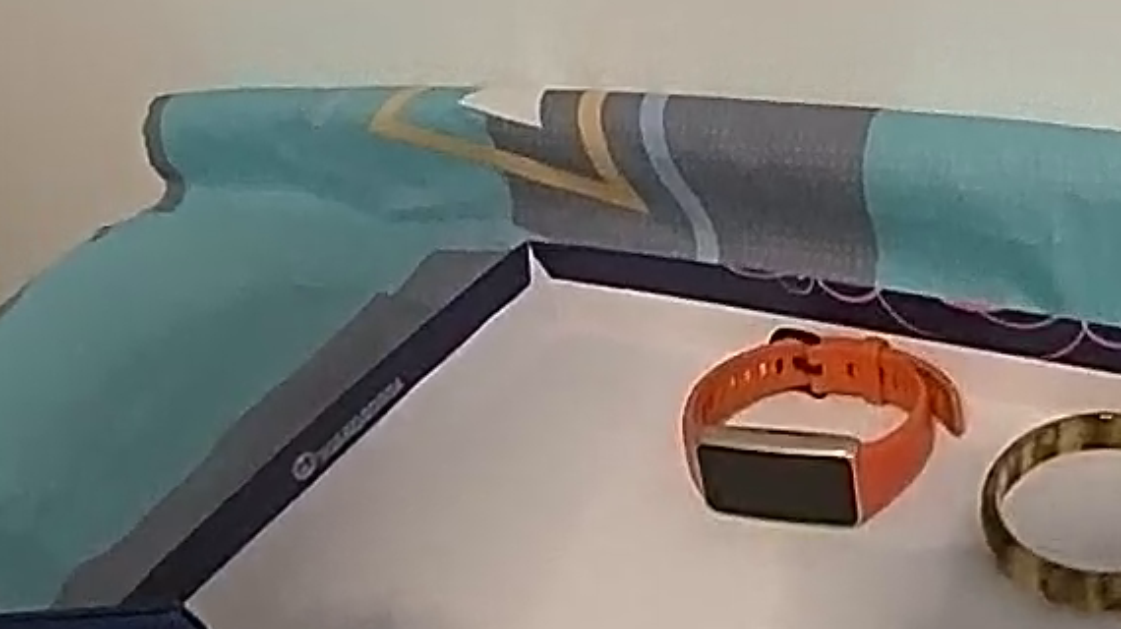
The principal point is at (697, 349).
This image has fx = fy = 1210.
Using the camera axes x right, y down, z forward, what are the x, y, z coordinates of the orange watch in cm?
(1.3, 2.0, 29.9)

